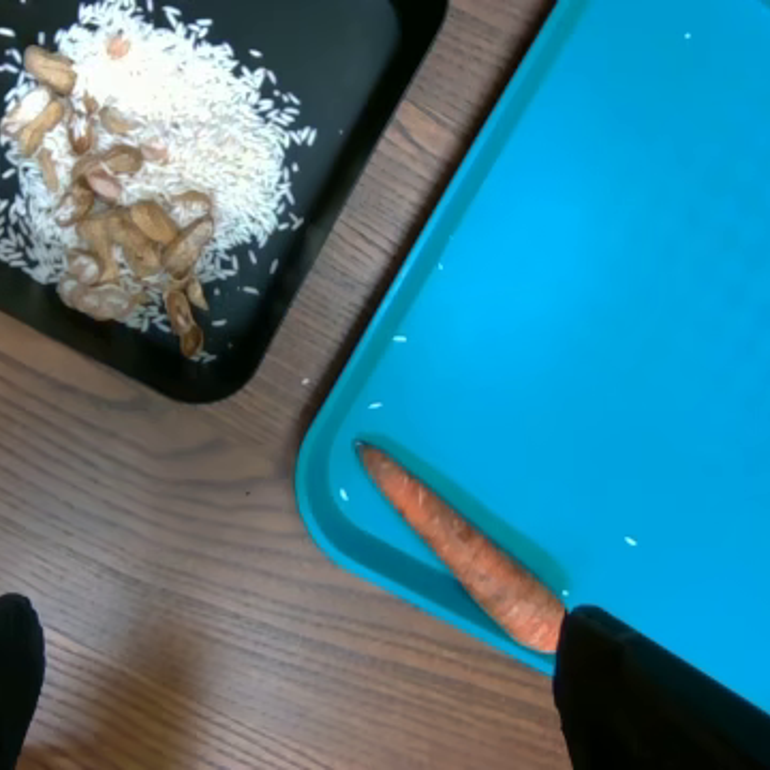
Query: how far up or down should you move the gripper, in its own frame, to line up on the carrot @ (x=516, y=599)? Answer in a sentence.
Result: It's 5.5 inches down.
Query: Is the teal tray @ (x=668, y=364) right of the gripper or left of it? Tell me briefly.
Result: From what I can see, right.
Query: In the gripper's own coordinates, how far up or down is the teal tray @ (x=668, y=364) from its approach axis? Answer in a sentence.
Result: The gripper should go 2.1 inches down.
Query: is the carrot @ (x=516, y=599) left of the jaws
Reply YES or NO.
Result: NO
